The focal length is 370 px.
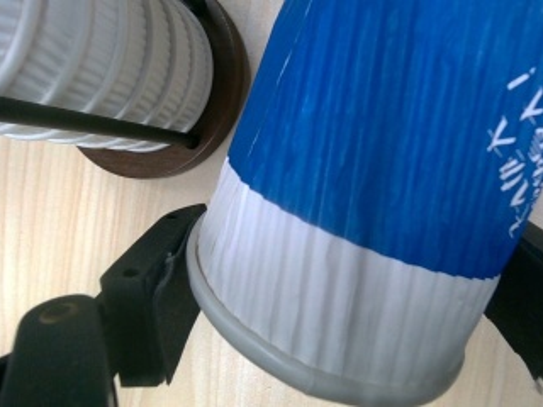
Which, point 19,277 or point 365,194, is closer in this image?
point 365,194

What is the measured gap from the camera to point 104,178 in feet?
0.70

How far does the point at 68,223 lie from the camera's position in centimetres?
22.4

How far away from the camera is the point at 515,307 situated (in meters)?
0.07

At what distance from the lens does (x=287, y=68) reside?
0.05 meters

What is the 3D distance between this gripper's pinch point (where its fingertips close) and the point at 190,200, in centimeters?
10.7

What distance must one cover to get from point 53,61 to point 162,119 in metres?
0.06

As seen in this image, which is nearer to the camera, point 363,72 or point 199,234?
point 363,72

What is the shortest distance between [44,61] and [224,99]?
0.09 metres

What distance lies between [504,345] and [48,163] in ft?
0.86

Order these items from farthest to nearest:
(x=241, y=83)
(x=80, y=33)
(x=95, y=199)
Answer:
(x=95, y=199) > (x=241, y=83) > (x=80, y=33)

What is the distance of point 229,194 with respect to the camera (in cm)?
6.5

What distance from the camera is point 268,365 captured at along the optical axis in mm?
62

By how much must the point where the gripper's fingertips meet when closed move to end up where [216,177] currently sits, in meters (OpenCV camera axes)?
(-0.047, -0.021, 0.082)

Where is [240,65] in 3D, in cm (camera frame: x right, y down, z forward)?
(-1.5, -6.8, 18.1)

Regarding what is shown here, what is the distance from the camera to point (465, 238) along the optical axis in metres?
0.05

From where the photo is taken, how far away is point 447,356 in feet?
0.20

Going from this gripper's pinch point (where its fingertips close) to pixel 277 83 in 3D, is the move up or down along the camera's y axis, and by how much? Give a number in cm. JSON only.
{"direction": "up", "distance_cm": 2.5}

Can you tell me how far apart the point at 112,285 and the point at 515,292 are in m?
0.08

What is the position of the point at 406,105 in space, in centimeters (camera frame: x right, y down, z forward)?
(1.7, -1.2, 4.5)

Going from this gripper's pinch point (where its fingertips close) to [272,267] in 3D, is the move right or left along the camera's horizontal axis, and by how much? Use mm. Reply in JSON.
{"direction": "left", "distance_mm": 19}

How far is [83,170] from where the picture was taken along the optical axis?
0.22 meters

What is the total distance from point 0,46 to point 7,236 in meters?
0.18

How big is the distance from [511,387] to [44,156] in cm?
27.5

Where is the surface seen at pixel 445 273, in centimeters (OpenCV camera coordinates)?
(2.6, 1.1, 5.4)

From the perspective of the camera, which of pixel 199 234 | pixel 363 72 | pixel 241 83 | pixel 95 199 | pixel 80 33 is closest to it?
pixel 363 72

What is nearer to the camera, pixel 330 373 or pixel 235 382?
pixel 330 373
